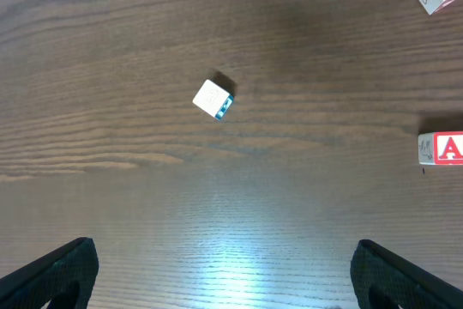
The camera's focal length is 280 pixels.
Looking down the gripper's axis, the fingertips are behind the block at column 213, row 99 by 8.8 inches.
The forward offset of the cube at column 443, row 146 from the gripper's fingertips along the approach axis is 6.2 inches.
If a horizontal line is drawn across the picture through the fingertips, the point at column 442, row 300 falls below it.
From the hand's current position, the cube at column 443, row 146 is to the right.
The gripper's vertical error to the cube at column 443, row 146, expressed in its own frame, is 1.2 inches down.
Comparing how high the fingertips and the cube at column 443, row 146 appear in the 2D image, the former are lower.
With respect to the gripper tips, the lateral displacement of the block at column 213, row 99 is 0.3 inches to the left.
